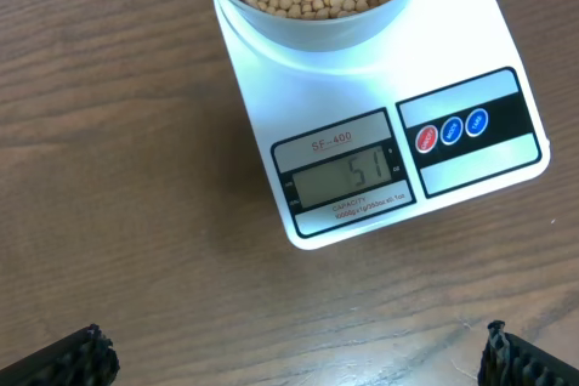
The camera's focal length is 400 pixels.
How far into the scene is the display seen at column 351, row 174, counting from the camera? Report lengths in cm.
It's roughly 21.7 cm from the lens.
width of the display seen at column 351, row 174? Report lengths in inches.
It's about 0.8 in across.
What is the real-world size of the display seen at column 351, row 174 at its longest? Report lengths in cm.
I'd put the display seen at column 351, row 174 at 5.1 cm.
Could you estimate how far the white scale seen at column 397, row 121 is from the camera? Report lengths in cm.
Looks like 21.6 cm.
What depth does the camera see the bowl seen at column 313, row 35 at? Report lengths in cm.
Approximately 18.4 cm.
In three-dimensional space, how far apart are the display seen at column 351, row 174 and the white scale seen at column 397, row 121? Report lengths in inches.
That's roughly 1.5 in.
